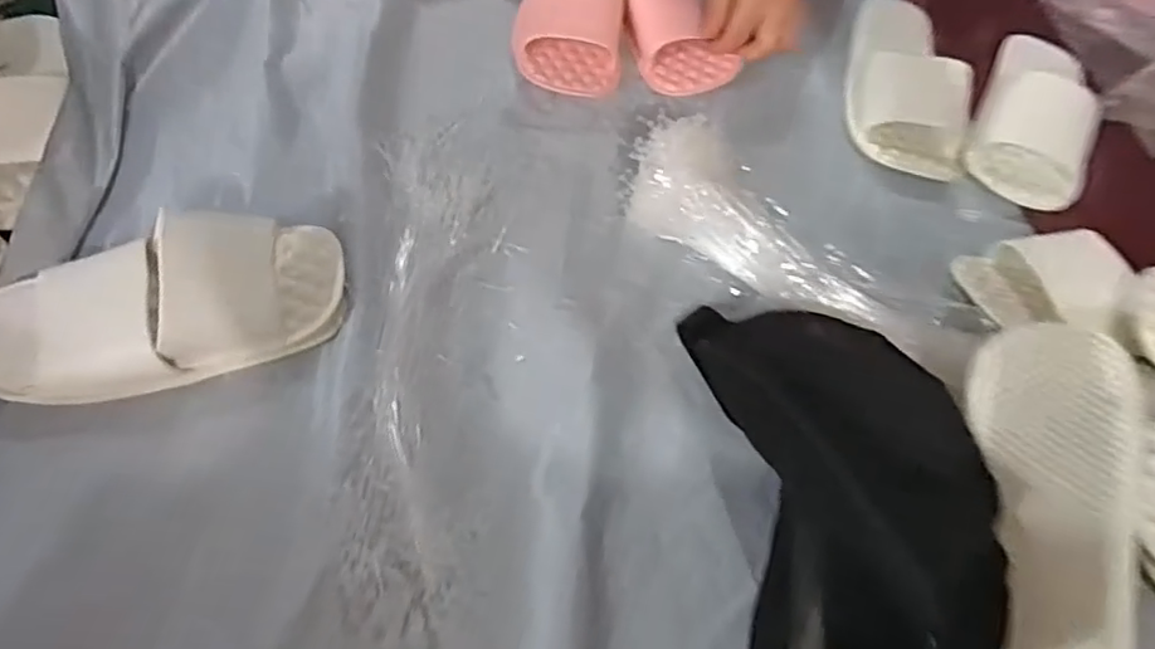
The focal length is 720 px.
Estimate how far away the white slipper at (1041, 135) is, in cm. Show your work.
Edges: (1065, 51), (1013, 205)
Physical size across the line of sight: about 15.0 cm
Size in the image = sqrt((1065 - 1013)^2 + (205 - 51)^2) = 163 px
Depth = focal length * physical size / size in the image = 720 * 15.0 / 163 = 66.3 cm
